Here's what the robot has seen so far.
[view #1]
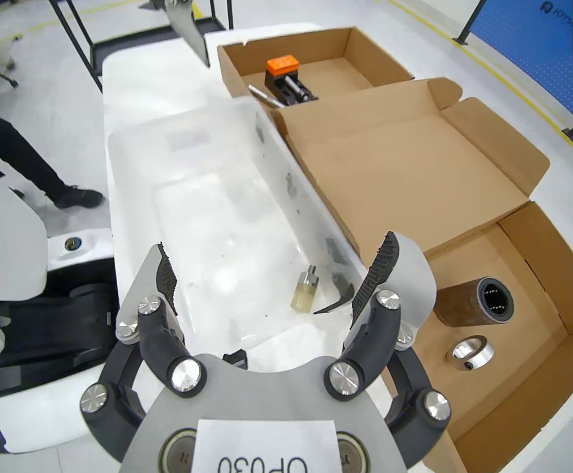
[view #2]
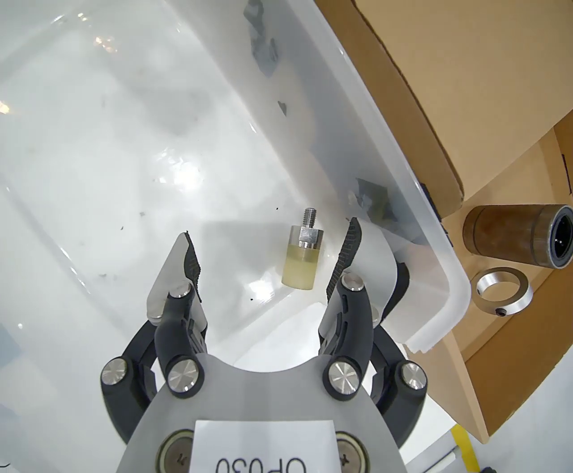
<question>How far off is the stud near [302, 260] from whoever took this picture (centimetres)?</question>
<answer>15.7 centimeters</answer>
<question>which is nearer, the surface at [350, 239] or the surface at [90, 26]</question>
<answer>the surface at [350, 239]</answer>
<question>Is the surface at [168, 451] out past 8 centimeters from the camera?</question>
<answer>no</answer>
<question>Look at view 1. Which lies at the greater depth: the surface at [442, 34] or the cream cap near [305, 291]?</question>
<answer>the surface at [442, 34]</answer>
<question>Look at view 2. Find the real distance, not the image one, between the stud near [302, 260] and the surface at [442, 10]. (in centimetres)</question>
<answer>19.0 centimeters</answer>
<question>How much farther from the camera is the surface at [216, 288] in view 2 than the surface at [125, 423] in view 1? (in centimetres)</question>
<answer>11.5 centimeters</answer>
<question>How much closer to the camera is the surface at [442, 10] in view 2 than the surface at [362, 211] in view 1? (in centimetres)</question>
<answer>14.9 centimeters</answer>
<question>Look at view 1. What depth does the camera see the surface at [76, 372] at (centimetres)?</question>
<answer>51.4 centimeters</answer>
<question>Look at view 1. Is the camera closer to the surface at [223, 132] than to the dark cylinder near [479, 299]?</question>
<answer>no</answer>
